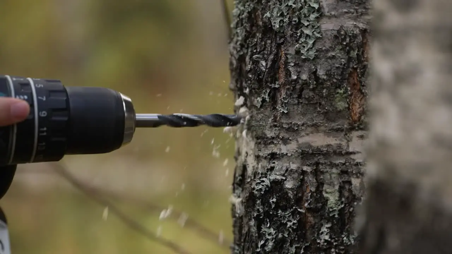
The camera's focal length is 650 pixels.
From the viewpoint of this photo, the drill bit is 425 mm away.
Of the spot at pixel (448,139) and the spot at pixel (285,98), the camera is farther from the spot at pixel (285,98).
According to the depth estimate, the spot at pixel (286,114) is 398 mm from the camera.
